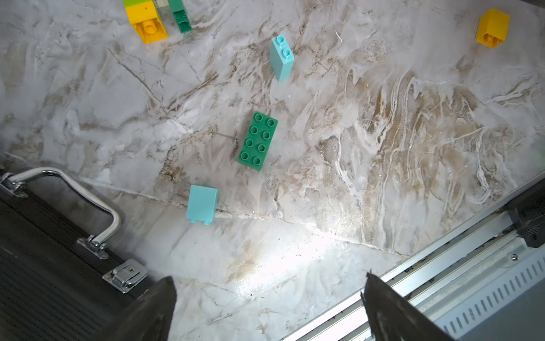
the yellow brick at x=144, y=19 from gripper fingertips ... 291 millimeters.
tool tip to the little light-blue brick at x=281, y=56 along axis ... 204 millimeters.
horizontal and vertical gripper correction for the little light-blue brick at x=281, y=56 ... 14 millimeters to the right, 106 millimeters up.
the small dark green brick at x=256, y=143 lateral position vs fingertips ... 16 millimeters to the left.
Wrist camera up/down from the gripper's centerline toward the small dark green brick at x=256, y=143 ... Up.
